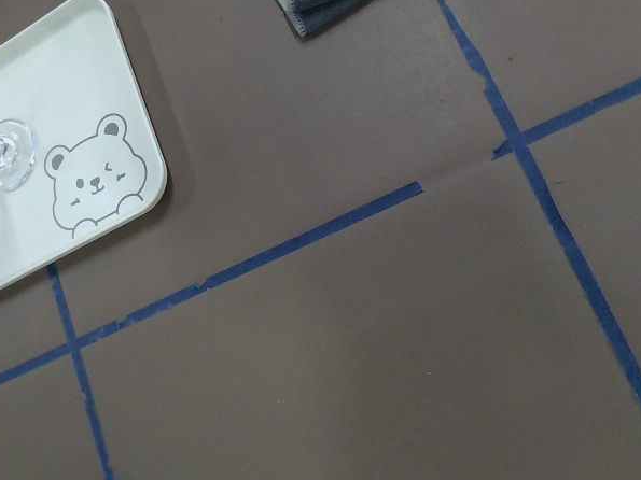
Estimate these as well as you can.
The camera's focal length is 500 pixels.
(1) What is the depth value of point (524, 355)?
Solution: It's roughly 33.2cm from the lens.
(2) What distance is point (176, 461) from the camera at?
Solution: 39.5cm, roughly.
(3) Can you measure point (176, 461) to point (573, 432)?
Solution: Approximately 29.1cm.
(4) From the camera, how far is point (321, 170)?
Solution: Point (321, 170) sits about 38.6cm away.
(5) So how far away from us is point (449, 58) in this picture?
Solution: 36.6cm.
